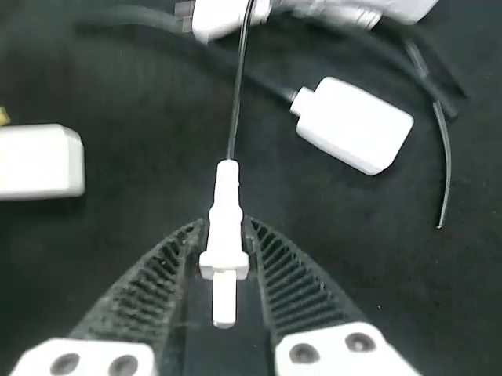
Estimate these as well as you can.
From the camera's view, which side of the white connector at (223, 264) faces away from the white plug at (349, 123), right or left, so a sideways reach there won't hit the white plug?
=> left
Sorting items by how far they are from the camera, closest first, does the white connector come after the white plug?
=> no
To keep a napkin apart from the white plug, which side of the photo, left or right, should it be placed on?
=> left
Suppose the gripper picks items starting from the bottom of the frame and working up. Which of the white connector or the white plug does it pick second?
=> the white plug
Picture a shutter sliding down over the image from the top. Which gets covered first: the white plug or the white connector?
=> the white plug
